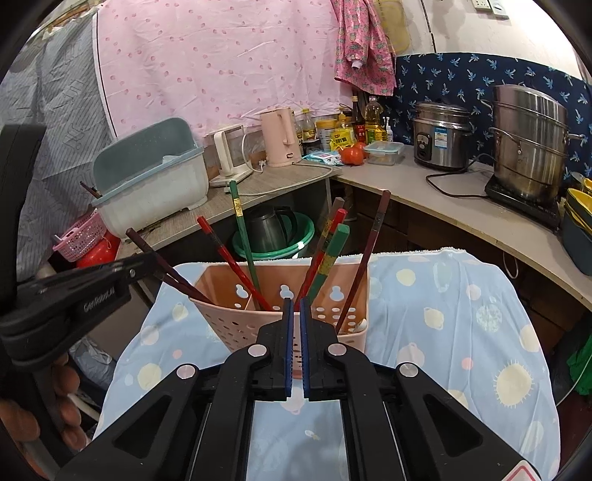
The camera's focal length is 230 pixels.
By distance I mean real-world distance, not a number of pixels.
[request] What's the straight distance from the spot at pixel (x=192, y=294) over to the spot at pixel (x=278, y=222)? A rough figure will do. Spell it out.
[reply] sixty-eight centimetres
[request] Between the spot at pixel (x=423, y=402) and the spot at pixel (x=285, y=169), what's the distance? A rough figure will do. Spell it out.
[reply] ninety-one centimetres
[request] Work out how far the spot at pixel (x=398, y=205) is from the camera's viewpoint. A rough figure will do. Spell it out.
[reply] seventy-five centimetres
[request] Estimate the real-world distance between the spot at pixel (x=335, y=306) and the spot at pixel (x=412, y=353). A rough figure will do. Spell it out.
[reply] fourteen centimetres
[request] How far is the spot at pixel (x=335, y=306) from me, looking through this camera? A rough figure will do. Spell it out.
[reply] twenty-six centimetres
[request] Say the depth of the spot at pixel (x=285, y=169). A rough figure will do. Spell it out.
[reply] eighty-eight centimetres
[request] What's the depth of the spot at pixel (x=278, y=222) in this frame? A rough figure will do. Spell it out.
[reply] eighty-nine centimetres
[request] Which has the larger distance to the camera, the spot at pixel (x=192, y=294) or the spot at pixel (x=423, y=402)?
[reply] the spot at pixel (x=192, y=294)
